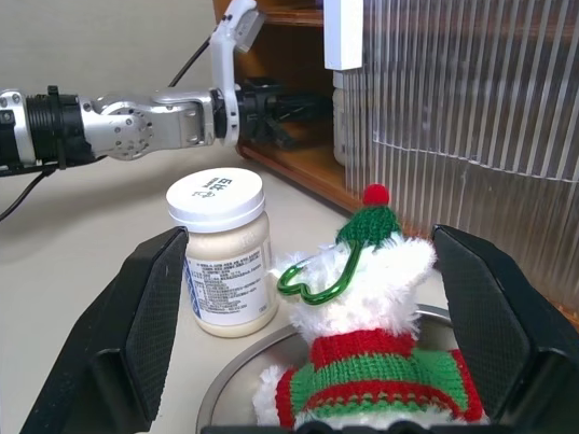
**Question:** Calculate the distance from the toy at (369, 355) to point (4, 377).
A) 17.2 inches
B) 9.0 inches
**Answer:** B

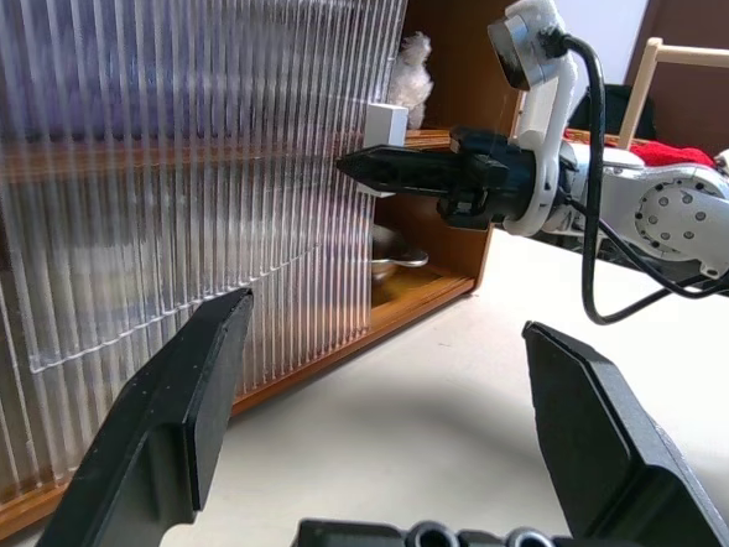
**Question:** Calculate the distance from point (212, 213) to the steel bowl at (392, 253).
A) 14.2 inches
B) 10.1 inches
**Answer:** B

